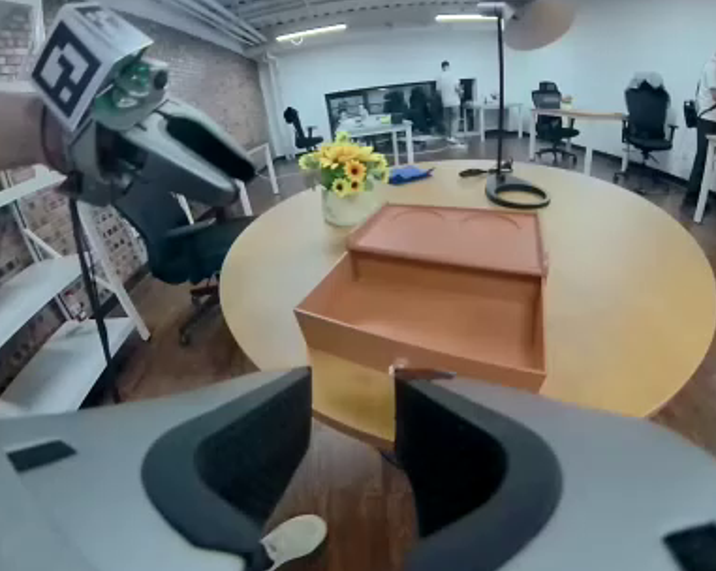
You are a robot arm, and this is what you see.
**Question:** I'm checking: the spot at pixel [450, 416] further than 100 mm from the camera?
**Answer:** no

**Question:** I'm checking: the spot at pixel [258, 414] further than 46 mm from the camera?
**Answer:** yes

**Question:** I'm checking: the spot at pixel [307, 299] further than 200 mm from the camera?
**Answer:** yes

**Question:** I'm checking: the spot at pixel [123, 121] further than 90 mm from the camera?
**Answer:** yes

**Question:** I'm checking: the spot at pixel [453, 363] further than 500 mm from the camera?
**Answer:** no

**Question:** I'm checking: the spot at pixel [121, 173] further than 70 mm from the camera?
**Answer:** yes

